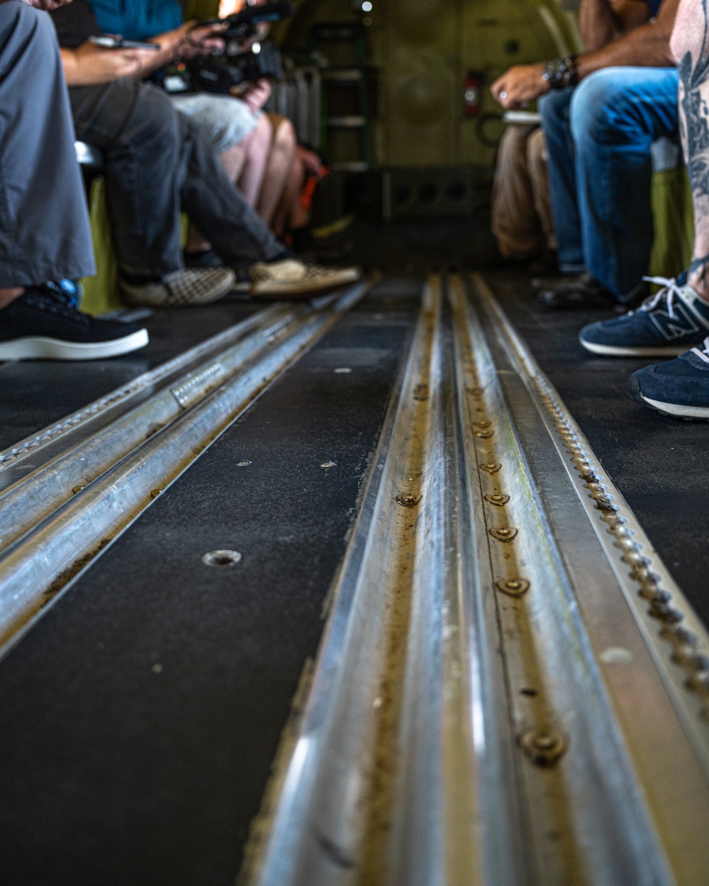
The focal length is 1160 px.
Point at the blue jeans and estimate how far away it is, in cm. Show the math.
Location: (608, 169)
Opposite edges: (598, 280), (617, 67)
Apparent size = sqrt((617 - 598)^2 + (280 - 67)^2) = 214 px
Actual size ≈ 50.0 cm
Distance from the camera = focal length * actual size / apparent size = 1160 * 50.0 / 214 = 271.0 cm
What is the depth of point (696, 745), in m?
1.342
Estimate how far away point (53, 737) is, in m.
1.363
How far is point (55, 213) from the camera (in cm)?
220.6
